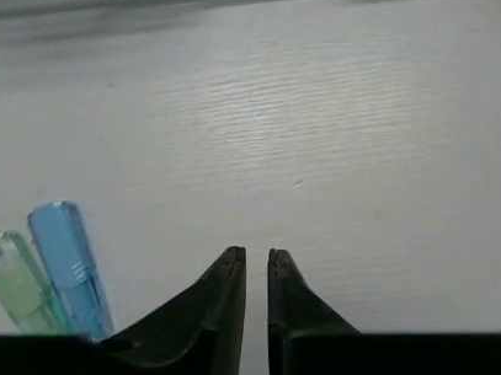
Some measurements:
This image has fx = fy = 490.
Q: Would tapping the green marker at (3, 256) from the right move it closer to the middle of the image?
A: no
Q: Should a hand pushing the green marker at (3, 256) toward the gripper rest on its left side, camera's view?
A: yes
